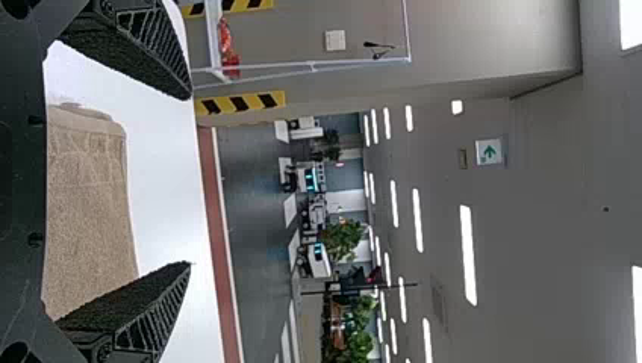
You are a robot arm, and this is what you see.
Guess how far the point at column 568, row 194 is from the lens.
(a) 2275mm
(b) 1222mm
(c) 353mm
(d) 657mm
a
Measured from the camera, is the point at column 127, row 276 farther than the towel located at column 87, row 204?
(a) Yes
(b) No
a
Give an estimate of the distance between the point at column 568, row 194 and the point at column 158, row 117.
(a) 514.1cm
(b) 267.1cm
b
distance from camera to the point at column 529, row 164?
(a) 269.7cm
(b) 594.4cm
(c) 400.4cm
a
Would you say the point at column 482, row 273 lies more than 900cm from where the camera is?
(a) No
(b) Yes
a
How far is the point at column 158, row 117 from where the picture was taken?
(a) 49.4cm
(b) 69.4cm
a
